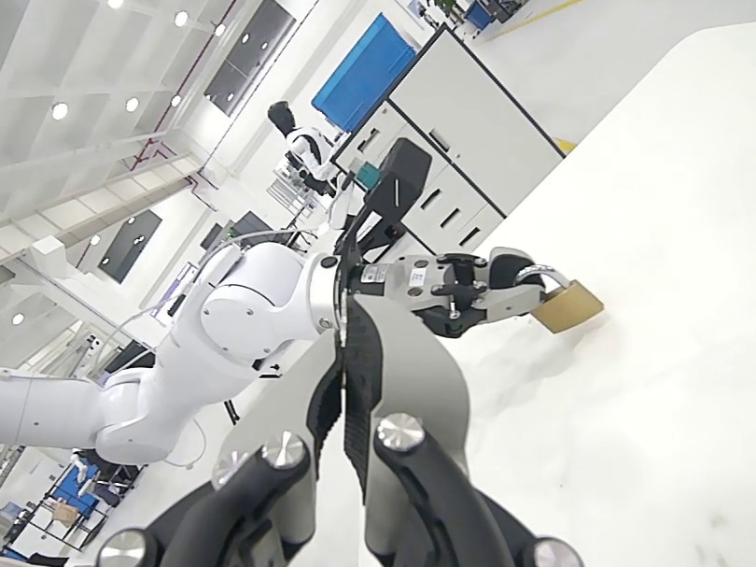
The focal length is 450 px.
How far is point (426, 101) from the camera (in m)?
2.100
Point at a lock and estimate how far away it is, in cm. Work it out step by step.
Position in the image: (564, 307)
Edges: (537, 319), (570, 280)
Span in the image = sqrt((570 - 537)^2 + (319 - 280)^2) = 51 px
Real span ≈ 3.7 cm
Distance from the camera = focal length * real span / span in the image = 450 * 3.7 / 51 = 32.6 cm
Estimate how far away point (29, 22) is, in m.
3.590
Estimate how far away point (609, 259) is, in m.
0.376
